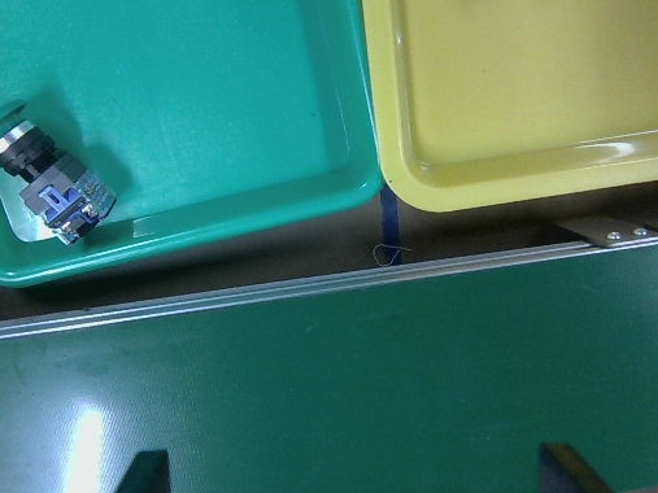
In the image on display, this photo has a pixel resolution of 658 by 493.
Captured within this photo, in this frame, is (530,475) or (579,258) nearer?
(579,258)

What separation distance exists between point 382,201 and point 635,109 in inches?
6.44

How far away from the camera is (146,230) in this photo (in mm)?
352

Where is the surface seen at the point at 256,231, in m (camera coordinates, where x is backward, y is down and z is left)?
(-0.349, -0.009, 0.042)

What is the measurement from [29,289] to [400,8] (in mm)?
281

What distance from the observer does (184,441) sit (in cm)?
32.8

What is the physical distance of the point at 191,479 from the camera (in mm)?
334

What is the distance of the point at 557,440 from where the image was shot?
346 mm

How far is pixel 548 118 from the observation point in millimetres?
367

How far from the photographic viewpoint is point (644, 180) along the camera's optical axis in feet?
1.164

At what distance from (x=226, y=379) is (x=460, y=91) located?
0.214 m

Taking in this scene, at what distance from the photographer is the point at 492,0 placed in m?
0.346

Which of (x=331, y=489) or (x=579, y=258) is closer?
(x=579, y=258)

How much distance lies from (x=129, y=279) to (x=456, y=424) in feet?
0.704

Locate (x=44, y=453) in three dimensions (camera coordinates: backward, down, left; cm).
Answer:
(-32.2, 11.3, 15.4)

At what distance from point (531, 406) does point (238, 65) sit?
0.255 metres

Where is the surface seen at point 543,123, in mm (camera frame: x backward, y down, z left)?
(-368, -75, -130)

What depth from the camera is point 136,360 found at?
1.030 feet

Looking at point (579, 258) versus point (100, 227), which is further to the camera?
point (100, 227)

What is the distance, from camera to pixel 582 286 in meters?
0.324

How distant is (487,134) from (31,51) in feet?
0.887
